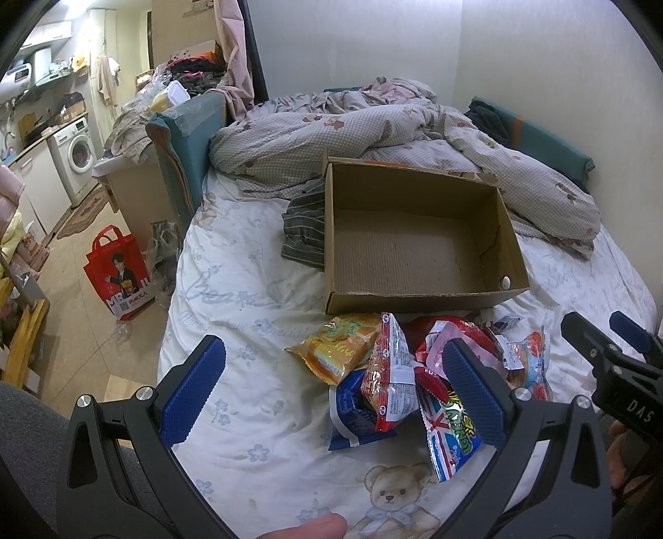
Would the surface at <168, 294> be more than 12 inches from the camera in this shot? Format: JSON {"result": true}
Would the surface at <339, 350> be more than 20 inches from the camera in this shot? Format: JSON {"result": false}
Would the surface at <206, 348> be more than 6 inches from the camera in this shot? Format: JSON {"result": false}
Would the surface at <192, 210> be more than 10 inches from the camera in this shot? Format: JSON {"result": true}
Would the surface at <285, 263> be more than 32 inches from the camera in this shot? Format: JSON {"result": false}
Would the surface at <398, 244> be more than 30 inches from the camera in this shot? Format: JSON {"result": false}
